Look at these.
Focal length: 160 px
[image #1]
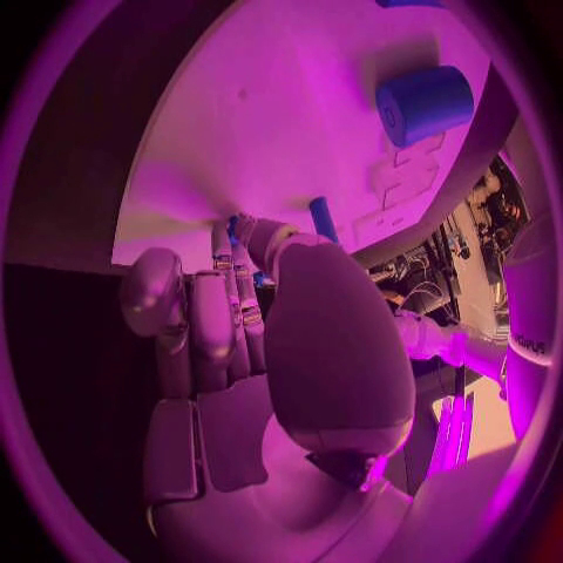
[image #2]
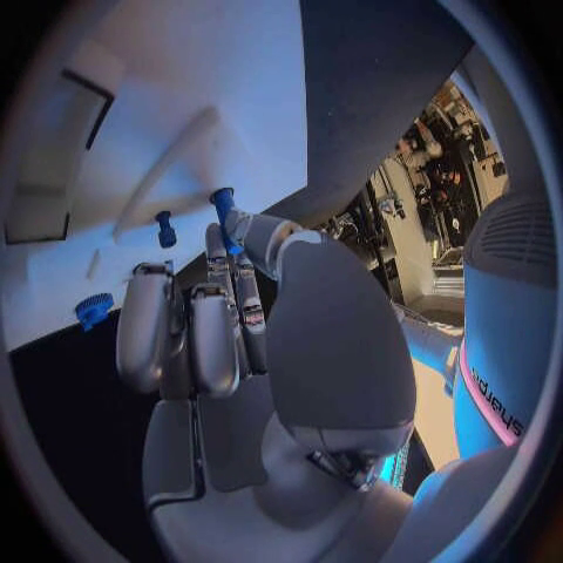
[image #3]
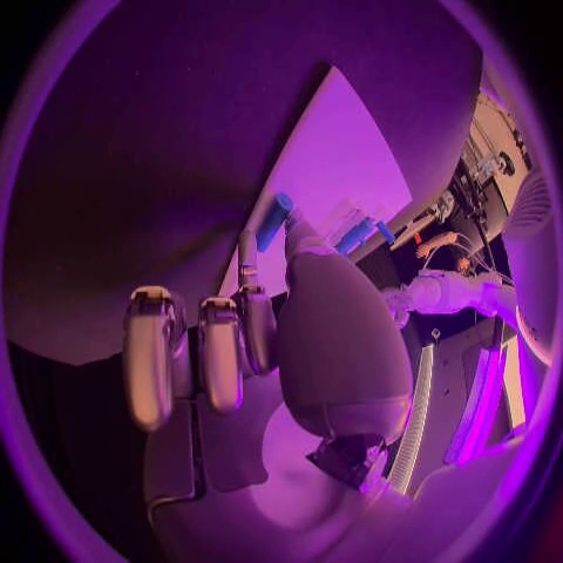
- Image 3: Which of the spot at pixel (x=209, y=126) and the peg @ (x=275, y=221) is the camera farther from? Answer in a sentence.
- Checking the spot at pixel (x=209, y=126) against the peg @ (x=275, y=221), the farther from the camera turns out to be the peg @ (x=275, y=221).
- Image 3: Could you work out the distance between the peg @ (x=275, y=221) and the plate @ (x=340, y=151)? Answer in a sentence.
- In the real scene, the peg @ (x=275, y=221) and the plate @ (x=340, y=151) are separated by 2.8 inches, point to point.
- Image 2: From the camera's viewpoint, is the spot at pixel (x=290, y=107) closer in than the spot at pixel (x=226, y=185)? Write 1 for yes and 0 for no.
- 1
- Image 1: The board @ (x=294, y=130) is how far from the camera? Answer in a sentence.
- The board @ (x=294, y=130) appears at a camera distance of 3.1 inches.
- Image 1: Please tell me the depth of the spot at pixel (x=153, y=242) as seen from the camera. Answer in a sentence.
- In camera coordinates, the spot at pixel (x=153, y=242) has a depth of 4.5 inches.
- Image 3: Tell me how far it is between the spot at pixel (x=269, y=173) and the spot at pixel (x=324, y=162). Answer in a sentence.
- A string stretched from the spot at pixel (x=269, y=173) to the spot at pixel (x=324, y=162) would measure 1.7 inches.
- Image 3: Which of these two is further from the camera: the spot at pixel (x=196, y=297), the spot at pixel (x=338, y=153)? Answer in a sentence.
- Of the two, the spot at pixel (x=196, y=297) and the spot at pixel (x=338, y=153), the farther is the spot at pixel (x=196, y=297).
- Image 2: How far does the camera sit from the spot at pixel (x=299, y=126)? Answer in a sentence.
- The z-distance from the camera to the spot at pixel (x=299, y=126) is 3.8 inches.
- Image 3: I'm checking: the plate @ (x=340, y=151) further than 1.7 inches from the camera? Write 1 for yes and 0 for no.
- 1
